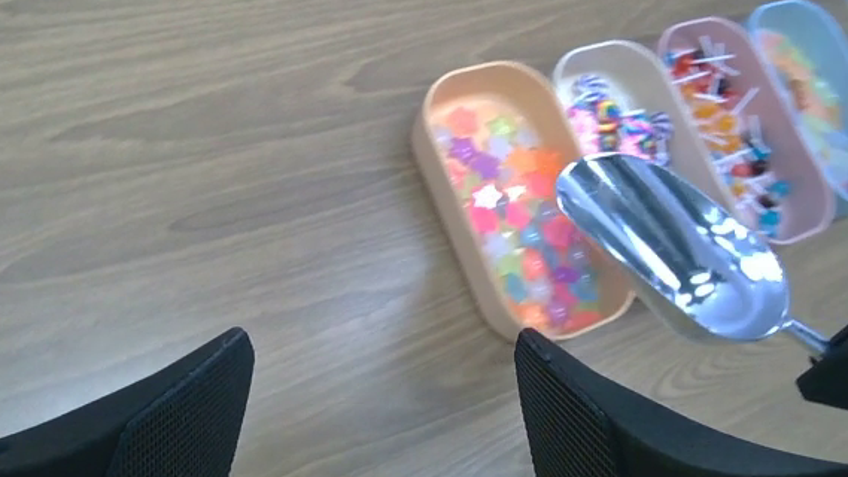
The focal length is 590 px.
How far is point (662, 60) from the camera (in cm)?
46.2
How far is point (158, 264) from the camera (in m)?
0.345
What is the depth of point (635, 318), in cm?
42.4
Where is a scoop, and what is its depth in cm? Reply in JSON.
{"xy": [707, 275], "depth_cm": 27.0}
